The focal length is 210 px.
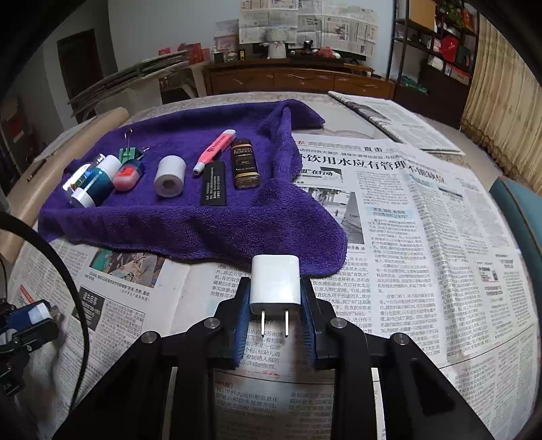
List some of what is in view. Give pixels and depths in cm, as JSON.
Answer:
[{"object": "white plug adapter", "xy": [275, 281], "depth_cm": 10.6}, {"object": "desk", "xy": [333, 119], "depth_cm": 29.2}, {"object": "purple towel", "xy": [189, 223], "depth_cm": 12.3}, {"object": "pink highlighter", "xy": [213, 152], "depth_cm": 20.1}, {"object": "black strip", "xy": [213, 183], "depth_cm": 16.8}, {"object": "dark brown lighter", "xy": [245, 168], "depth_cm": 18.3}]

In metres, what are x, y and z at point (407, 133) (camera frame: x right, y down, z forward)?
(0.221, -0.163, 0.270)

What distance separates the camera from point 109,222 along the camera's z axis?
0.415ft

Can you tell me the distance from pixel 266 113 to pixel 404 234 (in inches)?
8.61

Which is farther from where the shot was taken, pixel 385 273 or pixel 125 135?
pixel 125 135

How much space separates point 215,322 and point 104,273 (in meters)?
0.133

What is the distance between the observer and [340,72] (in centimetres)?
140.7

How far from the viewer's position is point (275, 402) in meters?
0.084

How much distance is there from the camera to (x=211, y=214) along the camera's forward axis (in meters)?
0.119

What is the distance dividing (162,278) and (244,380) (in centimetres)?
8.9

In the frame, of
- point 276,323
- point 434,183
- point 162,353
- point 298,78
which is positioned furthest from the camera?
point 298,78

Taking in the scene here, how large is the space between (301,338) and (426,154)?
0.975 ft

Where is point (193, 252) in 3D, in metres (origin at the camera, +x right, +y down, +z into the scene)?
(-0.055, 0.014, 0.134)

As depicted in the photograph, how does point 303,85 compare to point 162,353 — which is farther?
point 303,85

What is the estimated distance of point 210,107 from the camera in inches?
9.82

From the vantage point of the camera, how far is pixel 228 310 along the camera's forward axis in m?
0.089

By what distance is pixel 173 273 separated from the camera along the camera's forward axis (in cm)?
13.4

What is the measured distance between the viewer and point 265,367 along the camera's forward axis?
0.320 ft
